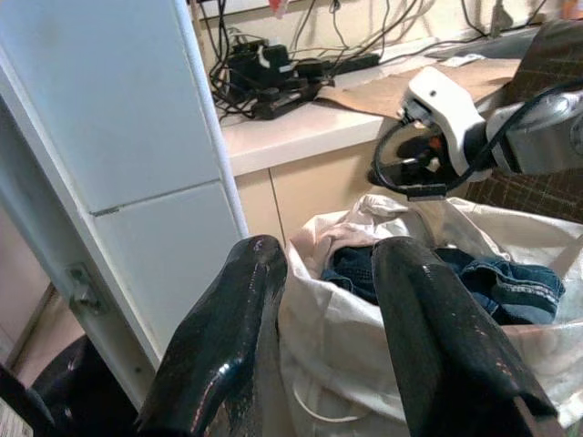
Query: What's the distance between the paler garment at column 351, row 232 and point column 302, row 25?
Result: 77.9 cm
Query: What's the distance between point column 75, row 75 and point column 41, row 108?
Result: 3.8 cm
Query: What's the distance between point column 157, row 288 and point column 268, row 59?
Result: 67.6 cm
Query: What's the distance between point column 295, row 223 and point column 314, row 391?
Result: 36.2 cm
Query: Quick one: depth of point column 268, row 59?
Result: 88.5 cm
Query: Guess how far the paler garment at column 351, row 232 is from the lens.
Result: 50.5 cm
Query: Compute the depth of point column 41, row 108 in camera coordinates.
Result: 28.5 cm
